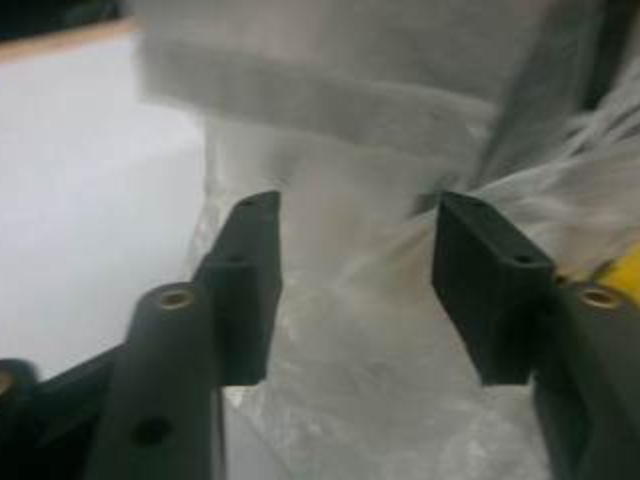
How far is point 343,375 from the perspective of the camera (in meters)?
0.17

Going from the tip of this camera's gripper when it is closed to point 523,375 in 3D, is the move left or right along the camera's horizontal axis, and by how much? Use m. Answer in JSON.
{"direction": "right", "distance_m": 0.031}

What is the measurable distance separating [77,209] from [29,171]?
47 mm

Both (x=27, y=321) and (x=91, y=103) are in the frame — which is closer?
(x=27, y=321)

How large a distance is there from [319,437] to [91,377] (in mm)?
110

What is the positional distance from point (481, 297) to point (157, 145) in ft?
0.77

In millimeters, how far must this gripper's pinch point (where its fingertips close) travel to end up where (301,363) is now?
86

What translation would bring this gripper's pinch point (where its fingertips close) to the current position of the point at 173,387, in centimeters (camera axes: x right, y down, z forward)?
(-2.6, 2.4, -5.1)

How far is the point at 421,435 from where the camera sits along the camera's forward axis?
0.15 metres

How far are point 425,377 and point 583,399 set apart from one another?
0.366 feet

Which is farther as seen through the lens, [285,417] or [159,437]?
[285,417]

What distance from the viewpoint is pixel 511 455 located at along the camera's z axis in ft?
0.49

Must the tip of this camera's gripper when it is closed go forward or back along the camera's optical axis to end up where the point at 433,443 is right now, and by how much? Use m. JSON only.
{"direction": "forward", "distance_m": 0.045}

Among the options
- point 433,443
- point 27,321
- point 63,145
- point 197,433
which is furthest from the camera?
point 63,145

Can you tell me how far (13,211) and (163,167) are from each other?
0.258 feet

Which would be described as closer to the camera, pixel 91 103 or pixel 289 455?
pixel 289 455

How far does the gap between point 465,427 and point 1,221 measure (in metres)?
0.24

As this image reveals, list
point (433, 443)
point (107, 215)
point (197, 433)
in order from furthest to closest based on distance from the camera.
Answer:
point (107, 215) → point (433, 443) → point (197, 433)

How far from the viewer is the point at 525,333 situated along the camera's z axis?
7.8 centimetres

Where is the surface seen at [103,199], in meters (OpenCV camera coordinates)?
(-0.117, -0.022, 0.236)

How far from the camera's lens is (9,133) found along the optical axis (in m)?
0.27

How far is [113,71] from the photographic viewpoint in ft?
1.04

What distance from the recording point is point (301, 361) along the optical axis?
0.17 m

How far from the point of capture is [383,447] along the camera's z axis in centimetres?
15.4

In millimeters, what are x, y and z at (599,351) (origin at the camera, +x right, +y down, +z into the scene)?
(39, 16, 60)

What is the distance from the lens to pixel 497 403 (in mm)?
160

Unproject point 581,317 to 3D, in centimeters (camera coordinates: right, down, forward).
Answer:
(4.1, 1.2, 6.7)
